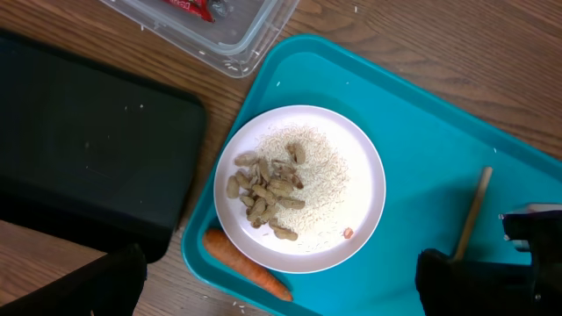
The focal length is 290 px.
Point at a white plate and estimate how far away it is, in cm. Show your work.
Position in the image: (274, 253)
Edge pixels: (214, 189), (385, 189)
Size in the image = 385 − 214 = 171 px
Actual size ≈ 18.7 cm
Depth = focal length × actual size / size in the image = 290 × 18.7 / 171 = 31.7 cm
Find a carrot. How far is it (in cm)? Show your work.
Position in the image: (221, 249)
Edge pixels: (205, 233), (281, 299)
Size in the image = √((281 − 205)² + (299 − 233)²) = 101 px
Actual size ≈ 11.8 cm
Depth = focal length × actual size / size in the image = 290 × 11.8 / 101 = 33.9 cm
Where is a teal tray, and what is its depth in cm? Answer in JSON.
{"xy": [437, 145], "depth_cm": 32.4}
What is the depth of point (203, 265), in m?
0.333
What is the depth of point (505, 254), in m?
0.340
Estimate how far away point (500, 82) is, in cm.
32.0
